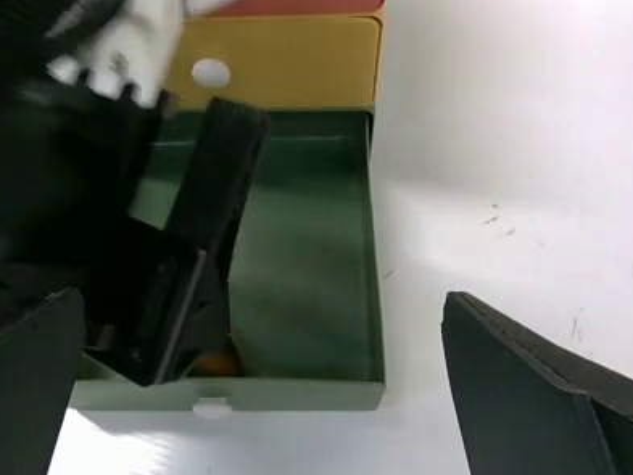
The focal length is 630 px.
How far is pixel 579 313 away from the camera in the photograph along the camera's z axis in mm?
395

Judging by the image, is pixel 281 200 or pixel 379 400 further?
pixel 281 200

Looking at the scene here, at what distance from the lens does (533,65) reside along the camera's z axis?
49.1 cm

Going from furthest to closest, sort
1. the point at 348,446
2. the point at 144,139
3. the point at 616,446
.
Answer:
the point at 348,446 → the point at 144,139 → the point at 616,446

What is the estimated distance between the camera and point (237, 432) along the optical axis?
36.6cm

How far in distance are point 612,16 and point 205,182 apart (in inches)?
17.30

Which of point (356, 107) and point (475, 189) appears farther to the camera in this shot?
point (475, 189)

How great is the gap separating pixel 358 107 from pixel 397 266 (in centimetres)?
10.6

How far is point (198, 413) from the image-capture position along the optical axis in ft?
1.161

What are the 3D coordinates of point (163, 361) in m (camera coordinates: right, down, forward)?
(-0.049, 0.040, 0.201)

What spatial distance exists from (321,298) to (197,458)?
0.395ft

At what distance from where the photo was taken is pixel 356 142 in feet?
1.410

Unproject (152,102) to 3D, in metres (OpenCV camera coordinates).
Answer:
(-0.052, -0.042, 0.195)

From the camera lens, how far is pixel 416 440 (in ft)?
1.188

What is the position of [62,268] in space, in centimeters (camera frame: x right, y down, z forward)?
(-8.0, 1.0, 19.4)

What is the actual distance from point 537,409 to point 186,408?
11.69 inches

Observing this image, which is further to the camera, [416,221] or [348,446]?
[416,221]

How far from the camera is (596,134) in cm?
45.8

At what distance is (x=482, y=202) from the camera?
43.5cm

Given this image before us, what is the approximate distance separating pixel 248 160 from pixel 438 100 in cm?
29.9

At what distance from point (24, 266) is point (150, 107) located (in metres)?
0.063

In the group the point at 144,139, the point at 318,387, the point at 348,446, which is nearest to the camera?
the point at 144,139

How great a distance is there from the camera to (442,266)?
41.3 cm
